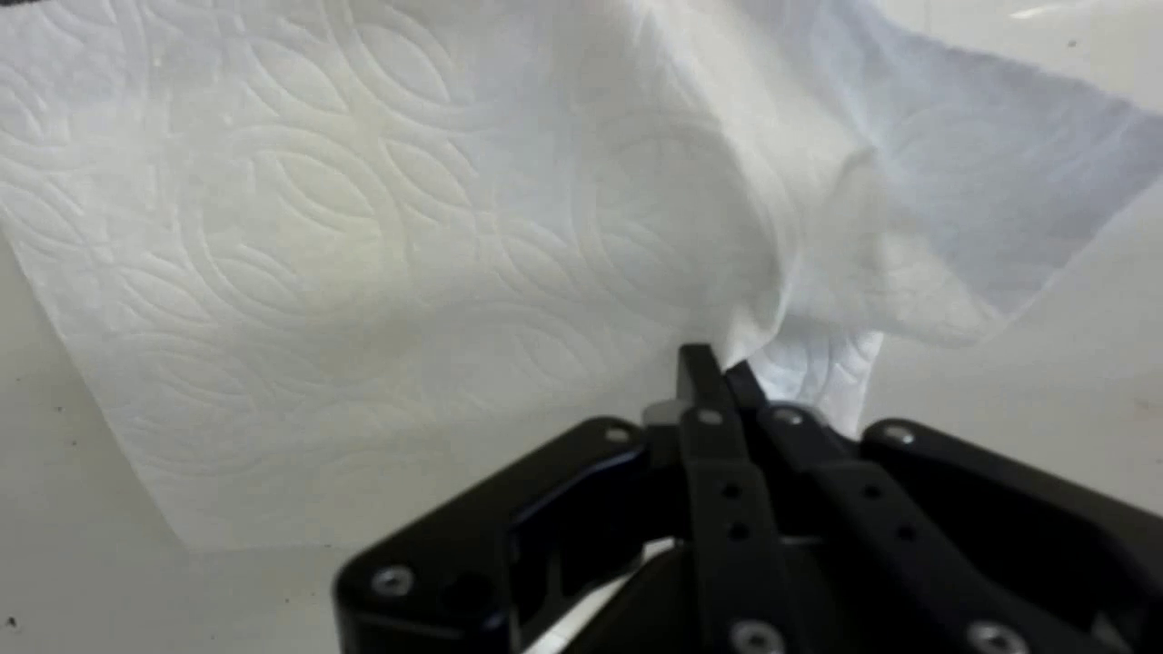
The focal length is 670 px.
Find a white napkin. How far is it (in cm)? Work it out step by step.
Location: (428, 264)
Endpoints: (25, 273), (1053, 273)
Apparent span = 1053 - 25 = 1028 px
Real span ~ 28.1 cm
Depth = focal length * real span / apparent span = 670 * 28.1 / 1028 = 18.3 cm
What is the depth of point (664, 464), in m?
0.11
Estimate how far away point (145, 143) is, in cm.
17.0
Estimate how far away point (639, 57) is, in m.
0.15
